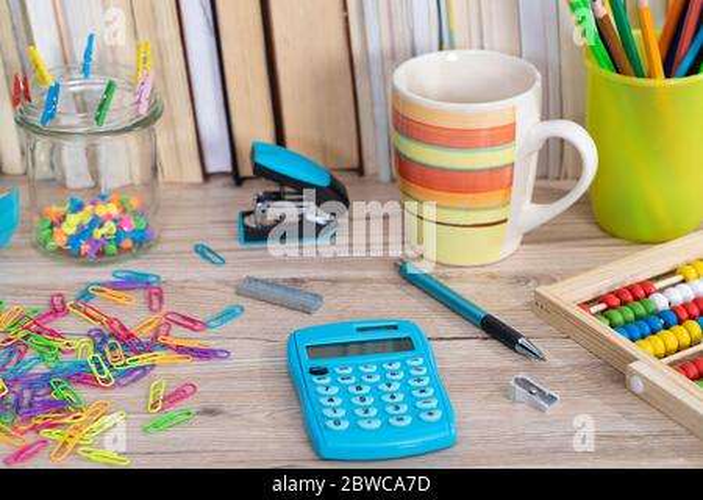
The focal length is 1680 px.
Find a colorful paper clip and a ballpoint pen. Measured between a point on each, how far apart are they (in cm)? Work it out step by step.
Colorful paper clip: at (169, 421), depth ≈ 77.4 cm
Ballpoint pen: at (471, 311), depth ≈ 83.3 cm
Difference in the image plane ≈ 15.1 cm
Depth difference = 83.3 - 77.4 = 5.9 cm
Distance = √(difference in the image plane² + depth difference²) = √(15.1² + 5.9²) = 16.2 cm
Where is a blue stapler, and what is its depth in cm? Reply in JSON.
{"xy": [292, 200], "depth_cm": 91.3}
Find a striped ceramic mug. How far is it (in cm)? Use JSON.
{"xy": [475, 153], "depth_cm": 83.8}
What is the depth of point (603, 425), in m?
0.763
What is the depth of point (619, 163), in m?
0.871
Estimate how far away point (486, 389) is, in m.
0.789
